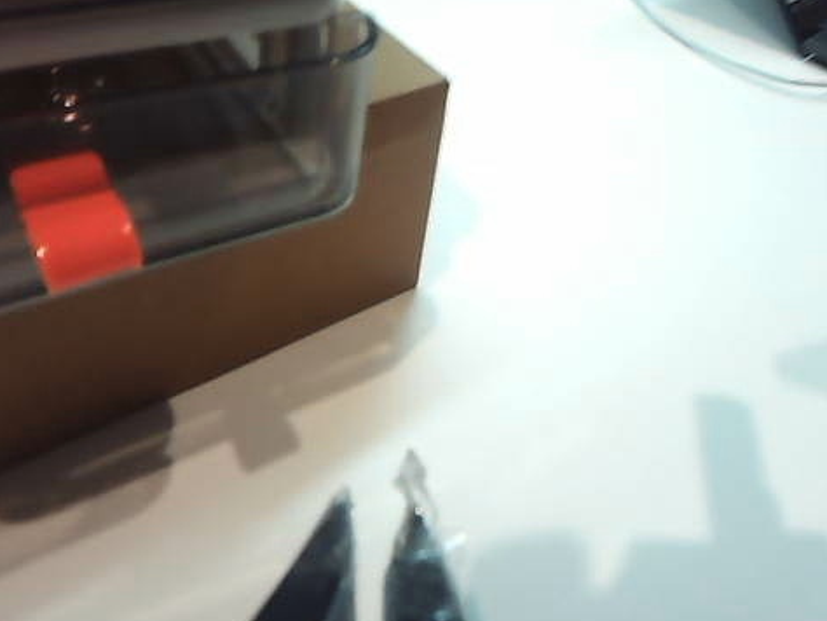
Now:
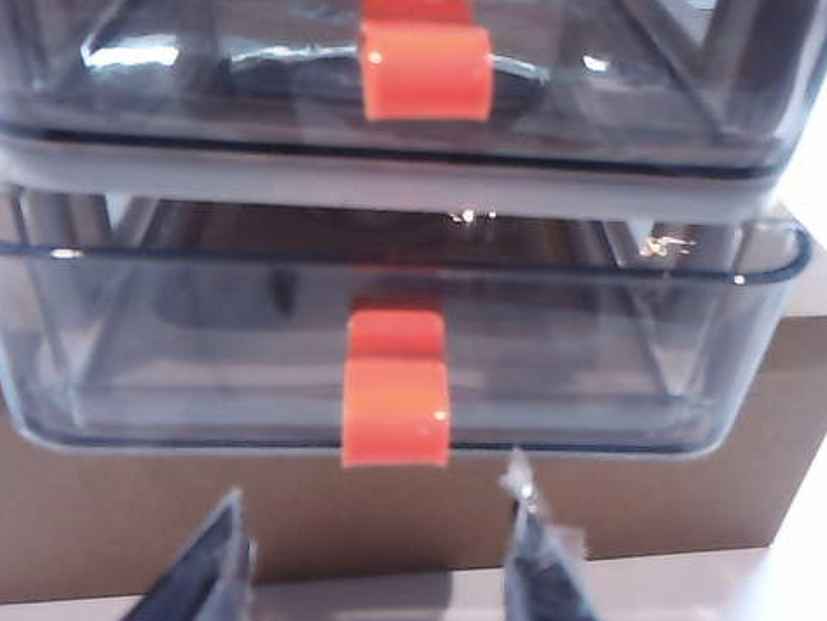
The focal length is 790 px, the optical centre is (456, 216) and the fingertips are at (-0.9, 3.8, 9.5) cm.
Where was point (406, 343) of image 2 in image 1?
[72, 182]
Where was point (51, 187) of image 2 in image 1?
out of view
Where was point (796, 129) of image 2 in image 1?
out of view
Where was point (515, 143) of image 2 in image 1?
out of view
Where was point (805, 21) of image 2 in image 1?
out of view
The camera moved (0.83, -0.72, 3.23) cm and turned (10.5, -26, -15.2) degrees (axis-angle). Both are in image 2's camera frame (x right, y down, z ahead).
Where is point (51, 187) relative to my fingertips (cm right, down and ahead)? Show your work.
In image 1: out of view, so can't triangulate
Estimated depth ≈ 11.2 cm
Right of the camera = (x - centre x) × depth / focal length = (51 - 456) × 11.2 / 790 = -5.7 cm
Down from the camera = (y - centre y) × depth / focal length = (187 - 216) × 11.2 / 790 = -0.4 cm
Offset = (right, down, depth) - fingertips = (-5.7, -0.4, 11.2) - (-0.9, 3.8, 9.5) = (-4.8, -4.2, 1.7) cm
If I closed now, would that point be between the fingertips? no
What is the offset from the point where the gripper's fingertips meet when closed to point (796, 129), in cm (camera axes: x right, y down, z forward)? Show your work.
In image 1: out of view, so can't triangulate
Estimated depth ≈ 12.3 cm
Right of the camera = (x - centre x) × depth / focal length = (796 - 456) × 12.3 / 790 = 5.3 cm
Down from the camera = (y - centre y) × depth / focal length = (129 - 216) × 12.3 / 790 = -1.4 cm
Offset = (right, down, depth) - fingertips = (5.3, -1.4, 12.3) - (-0.9, 3.8, 9.5) = (6.2, -5.2, 2.8) cm
If I closed now, would that point be between the fingertips? no
